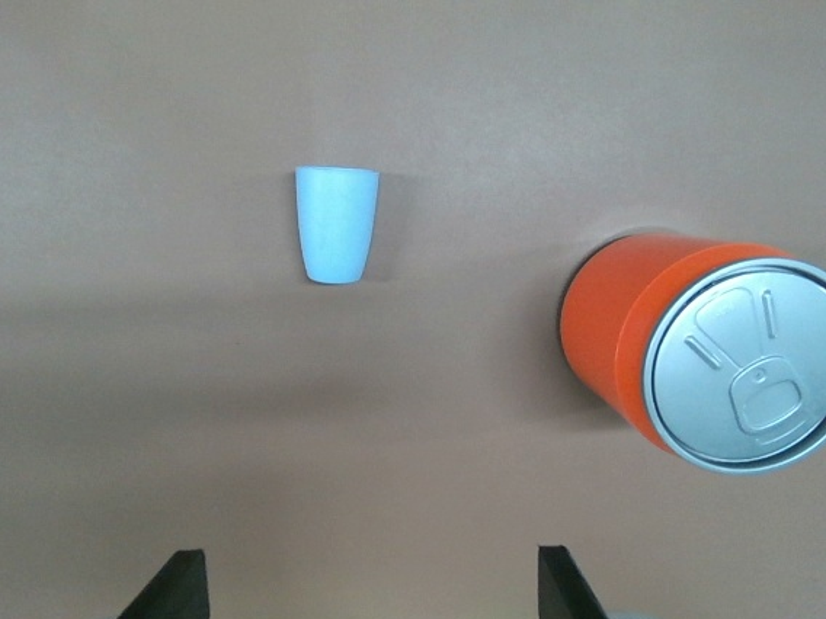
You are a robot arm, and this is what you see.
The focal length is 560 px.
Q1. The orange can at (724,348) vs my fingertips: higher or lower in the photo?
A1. The orange can at (724,348) is higher in the photo.

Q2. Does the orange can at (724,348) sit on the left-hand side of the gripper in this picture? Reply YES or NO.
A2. NO.

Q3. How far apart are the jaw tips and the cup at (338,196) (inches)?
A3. Roughly 16.0 inches.

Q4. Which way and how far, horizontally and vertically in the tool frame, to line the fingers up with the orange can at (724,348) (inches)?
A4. It's 9.4 inches right and 1.3 inches up.

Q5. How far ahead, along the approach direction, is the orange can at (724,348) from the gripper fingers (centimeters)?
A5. 24.1 centimeters or so.

